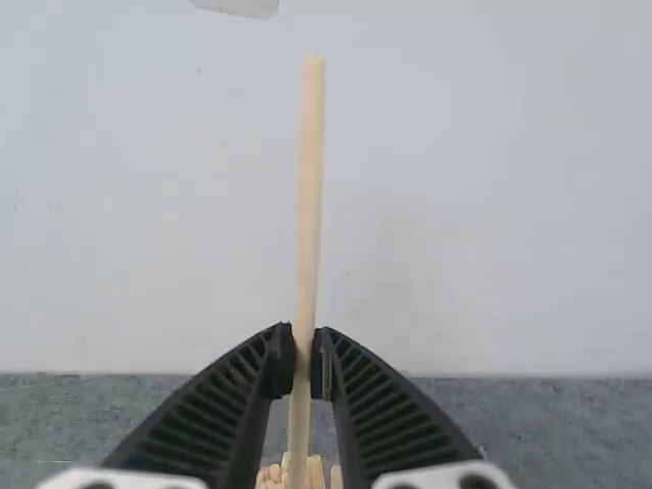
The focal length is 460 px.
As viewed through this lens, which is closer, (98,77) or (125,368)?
(98,77)

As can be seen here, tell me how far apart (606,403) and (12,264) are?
56.9 cm

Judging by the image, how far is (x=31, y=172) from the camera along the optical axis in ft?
1.147

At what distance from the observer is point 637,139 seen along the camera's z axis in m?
0.358

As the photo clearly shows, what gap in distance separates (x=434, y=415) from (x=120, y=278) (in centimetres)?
37.1

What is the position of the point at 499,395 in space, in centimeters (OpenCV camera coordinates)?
(17.7, 15.4, 47.0)

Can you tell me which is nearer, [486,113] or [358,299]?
[486,113]

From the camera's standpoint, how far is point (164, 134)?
0.338 metres

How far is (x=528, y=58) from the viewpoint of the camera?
32.3 centimetres

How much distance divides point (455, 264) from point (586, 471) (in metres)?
0.218

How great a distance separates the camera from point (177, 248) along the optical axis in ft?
1.276

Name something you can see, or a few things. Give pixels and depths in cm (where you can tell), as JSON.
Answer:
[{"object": "pale wall", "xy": [492, 204], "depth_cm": 38.0}, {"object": "held stick", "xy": [310, 204]}]

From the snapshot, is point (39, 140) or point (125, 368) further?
point (125, 368)

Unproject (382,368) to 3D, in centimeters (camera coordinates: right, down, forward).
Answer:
(1.2, 2.8, 10.3)

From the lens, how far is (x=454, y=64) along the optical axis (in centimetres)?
32.2

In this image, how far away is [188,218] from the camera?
14.74 inches

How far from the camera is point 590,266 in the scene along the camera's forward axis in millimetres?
418

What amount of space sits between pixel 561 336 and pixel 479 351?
8.3cm
